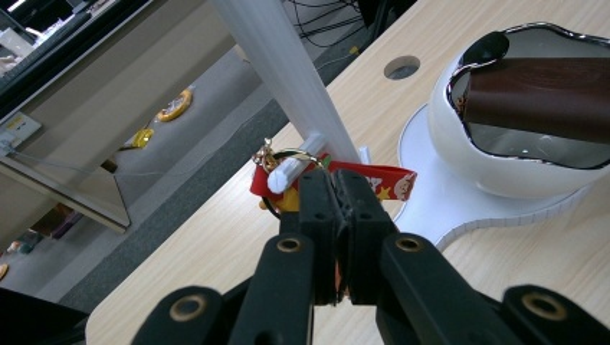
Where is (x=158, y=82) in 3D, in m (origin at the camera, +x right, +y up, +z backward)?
(-0.638, 0.394, -1.358)

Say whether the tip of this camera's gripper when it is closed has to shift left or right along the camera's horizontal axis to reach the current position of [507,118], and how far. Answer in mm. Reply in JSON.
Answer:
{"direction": "right", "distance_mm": 117}

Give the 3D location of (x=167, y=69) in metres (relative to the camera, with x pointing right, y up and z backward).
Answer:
(-0.604, 0.453, -1.364)

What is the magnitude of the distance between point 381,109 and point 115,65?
4.070 ft

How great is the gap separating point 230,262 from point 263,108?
1.510 meters

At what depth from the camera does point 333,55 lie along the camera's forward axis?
1728 mm

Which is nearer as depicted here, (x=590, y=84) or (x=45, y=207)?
(x=590, y=84)

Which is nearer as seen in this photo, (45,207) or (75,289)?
(45,207)

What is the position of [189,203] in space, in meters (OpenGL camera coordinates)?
(-0.581, -0.153, -1.563)

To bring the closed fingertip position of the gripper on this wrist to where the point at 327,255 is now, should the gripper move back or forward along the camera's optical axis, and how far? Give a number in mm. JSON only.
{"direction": "back", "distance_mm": 34}

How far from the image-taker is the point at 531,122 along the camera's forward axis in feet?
0.611

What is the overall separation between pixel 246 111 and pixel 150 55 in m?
0.633

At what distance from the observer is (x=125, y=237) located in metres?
1.614

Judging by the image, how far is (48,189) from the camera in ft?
4.171

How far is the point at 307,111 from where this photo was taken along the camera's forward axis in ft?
0.414

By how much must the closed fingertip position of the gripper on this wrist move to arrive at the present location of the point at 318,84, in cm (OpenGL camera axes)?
(-0.4, 4.3, -1.0)

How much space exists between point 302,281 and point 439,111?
206mm

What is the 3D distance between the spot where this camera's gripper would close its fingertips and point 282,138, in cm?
32.3

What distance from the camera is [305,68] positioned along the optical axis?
0.116 meters

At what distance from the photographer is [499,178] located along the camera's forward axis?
0.209 m

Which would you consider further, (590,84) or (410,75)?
(410,75)

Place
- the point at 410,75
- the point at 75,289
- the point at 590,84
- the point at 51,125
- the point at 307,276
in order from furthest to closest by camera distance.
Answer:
the point at 75,289, the point at 51,125, the point at 410,75, the point at 590,84, the point at 307,276

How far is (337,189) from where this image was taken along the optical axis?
10.2 centimetres

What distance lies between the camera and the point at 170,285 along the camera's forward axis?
1.193 ft

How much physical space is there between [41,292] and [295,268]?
2202mm

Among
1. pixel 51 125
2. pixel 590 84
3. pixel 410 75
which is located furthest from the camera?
pixel 51 125

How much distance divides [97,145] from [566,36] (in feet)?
4.954
